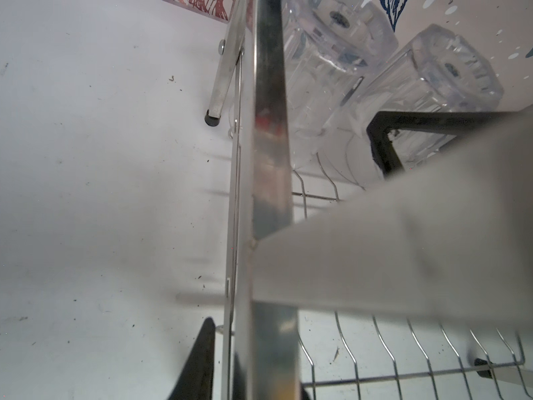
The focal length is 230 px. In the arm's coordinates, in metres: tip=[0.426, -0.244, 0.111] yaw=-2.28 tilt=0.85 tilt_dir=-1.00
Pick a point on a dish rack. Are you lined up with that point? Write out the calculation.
Dish rack: pixel (369, 356)
Spot straight below the gripper: (194, 302)
Offset right in the picture ≈ 0.168 m
Offset up in the picture ≈ -0.050 m
Picture right, in the arm's axes = (cos(yaw), sin(yaw)) = (cos(-2.28), sin(-2.28)) = (-0.651, -0.759)
Picture up, in the arm's axes = (-sin(yaw), cos(yaw)) = (0.759, -0.651)
Move = offset right × picture right + offset up × picture up = 0.168 × (-0.651, -0.759) + (-0.050) × (0.759, -0.651) = (-0.147, -0.095) m
New position = tip + move = (0.426, -0.244) + (-0.147, -0.095) = (0.279, -0.339) m
Distance to move = √((-0.147)² + (-0.095)²) = 0.175 m
Lined up (within 0.02 m)? 0.175 ≥ 0.02, so no
